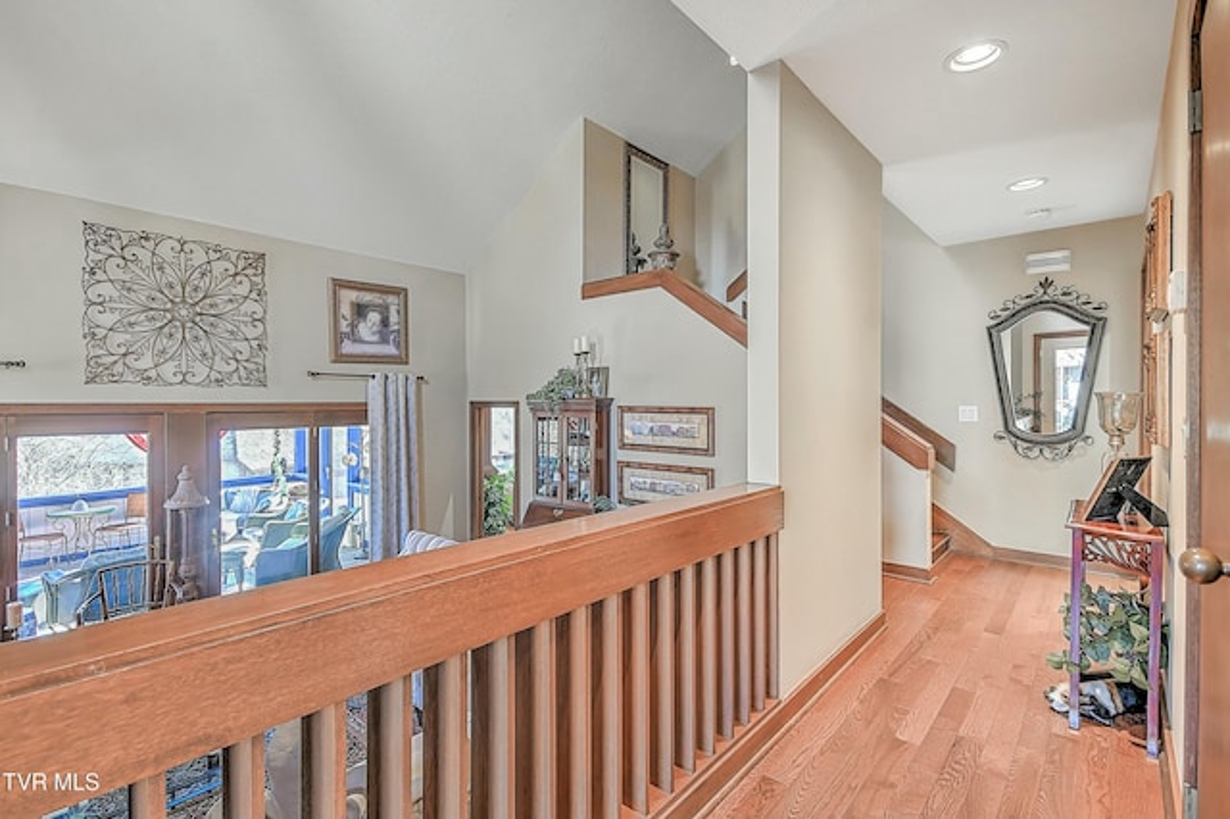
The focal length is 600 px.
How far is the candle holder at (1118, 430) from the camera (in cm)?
277.0
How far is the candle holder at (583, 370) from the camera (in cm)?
468.0
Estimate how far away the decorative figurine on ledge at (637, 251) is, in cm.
543.4
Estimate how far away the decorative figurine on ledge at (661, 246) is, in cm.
458.2
